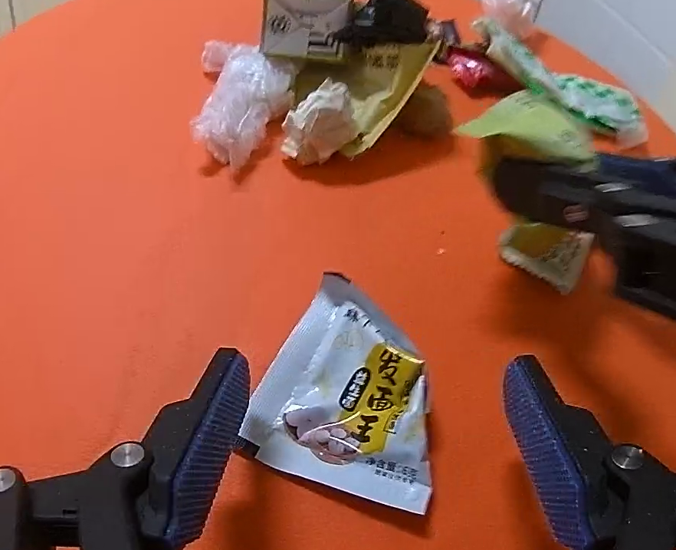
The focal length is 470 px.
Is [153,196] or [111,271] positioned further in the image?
[153,196]

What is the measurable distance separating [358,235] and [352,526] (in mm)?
126

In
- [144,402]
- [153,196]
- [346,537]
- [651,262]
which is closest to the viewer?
[651,262]

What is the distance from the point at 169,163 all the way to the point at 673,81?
2.805 ft

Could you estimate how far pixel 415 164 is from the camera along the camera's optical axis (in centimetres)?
25.2

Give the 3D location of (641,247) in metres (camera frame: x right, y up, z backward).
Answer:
(0.074, 0.006, -0.101)

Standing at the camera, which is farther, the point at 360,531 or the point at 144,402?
the point at 144,402

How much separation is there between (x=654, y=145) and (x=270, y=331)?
31.7 cm

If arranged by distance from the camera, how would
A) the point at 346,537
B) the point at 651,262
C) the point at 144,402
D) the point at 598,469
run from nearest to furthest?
1. the point at 598,469
2. the point at 651,262
3. the point at 346,537
4. the point at 144,402

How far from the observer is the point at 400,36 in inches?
9.42

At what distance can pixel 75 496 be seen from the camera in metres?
0.07

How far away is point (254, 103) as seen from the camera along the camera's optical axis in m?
0.25

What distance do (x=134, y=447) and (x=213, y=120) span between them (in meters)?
0.20

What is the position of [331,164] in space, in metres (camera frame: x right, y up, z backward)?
(-0.004, 0.057, -0.246)

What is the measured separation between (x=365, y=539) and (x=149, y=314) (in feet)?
0.39

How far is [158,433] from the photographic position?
0.291ft

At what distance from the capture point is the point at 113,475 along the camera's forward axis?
0.07m

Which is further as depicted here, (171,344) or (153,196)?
(153,196)

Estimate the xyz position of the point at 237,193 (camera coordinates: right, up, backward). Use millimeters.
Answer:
(-49, 39, -230)

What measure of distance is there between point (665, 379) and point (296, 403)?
16.3cm

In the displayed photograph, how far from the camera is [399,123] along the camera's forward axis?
0.873 feet

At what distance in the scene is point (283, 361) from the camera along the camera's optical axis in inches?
6.58

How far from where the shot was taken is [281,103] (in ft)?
0.83
